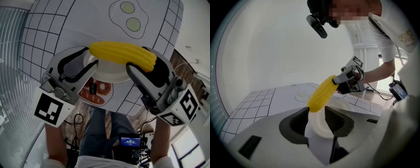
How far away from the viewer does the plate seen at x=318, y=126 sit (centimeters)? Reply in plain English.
Its depth is about 9.0 centimeters.
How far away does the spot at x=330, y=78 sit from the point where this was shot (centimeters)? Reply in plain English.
Maybe 15.7 centimeters.
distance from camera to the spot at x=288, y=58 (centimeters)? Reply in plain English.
Roughly 38.0 centimeters.
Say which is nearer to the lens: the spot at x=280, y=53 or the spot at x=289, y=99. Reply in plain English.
The spot at x=289, y=99 is closest.
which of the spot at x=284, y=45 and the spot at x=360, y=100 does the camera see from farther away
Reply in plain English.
The spot at x=284, y=45 is the farther one.
